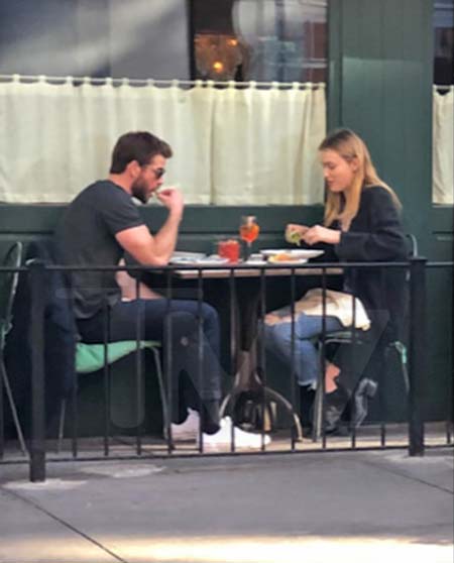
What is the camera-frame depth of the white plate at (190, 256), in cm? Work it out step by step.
Edges: (172, 255), (206, 256)
Real size across the view ≈ 19.0 cm
Size in pixels = √((206 - 172)² + (256 - 255)²) = 34 px
Focal length ≈ 1330 px
Distance = focal length × real size / size in pixels = 1330 × 19.0 / 34 = 743.2 cm
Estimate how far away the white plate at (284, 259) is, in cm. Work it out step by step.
Edges: (266, 259), (307, 259)
Real size across the view ≈ 22.7 cm
Size in pixels = 307 - 266 = 41 px
Distance = focal length × real size / size in pixels = 1330 × 22.7 / 41 = 736.4 cm
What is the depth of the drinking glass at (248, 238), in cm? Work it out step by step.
Edges: (247, 216), (247, 259)
Real size across the view ≈ 24.6 cm
Size in pixels = 259 - 216 = 43 px
Distance = focal length × real size / size in pixels = 1330 × 24.6 / 43 = 760.9 cm
